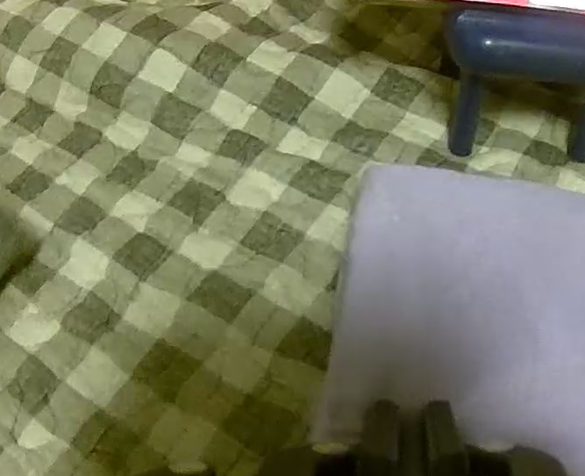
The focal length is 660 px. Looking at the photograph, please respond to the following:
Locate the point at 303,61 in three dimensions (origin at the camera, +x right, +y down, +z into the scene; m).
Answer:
(0.003, -0.074, 0.273)

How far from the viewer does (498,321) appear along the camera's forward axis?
17.2 cm

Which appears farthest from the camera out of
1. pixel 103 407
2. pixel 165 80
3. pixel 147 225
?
pixel 165 80

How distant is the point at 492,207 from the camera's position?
0.632 ft

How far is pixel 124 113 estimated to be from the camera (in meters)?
0.272

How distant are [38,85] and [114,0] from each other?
0.062 metres

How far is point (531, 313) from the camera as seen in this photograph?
17.2cm

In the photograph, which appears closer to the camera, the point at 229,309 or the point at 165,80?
the point at 229,309

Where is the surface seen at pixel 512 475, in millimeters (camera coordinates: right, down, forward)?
(32, 36, 90)

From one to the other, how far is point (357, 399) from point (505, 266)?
5.8 cm

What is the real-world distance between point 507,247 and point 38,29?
0.781 ft

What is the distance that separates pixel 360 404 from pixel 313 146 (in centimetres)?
12.6

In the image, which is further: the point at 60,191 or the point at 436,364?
the point at 60,191

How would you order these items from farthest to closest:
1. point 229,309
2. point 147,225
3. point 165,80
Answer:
point 165,80 > point 147,225 > point 229,309

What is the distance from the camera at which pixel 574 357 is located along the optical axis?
163 mm

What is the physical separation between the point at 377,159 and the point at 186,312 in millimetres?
97

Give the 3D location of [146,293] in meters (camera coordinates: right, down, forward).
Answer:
(-0.049, 0.018, 0.216)

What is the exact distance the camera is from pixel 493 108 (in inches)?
10.75

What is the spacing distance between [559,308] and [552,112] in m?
0.129

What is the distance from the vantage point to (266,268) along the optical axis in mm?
220

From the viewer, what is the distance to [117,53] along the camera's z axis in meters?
0.275

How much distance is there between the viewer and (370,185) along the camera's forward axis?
201mm
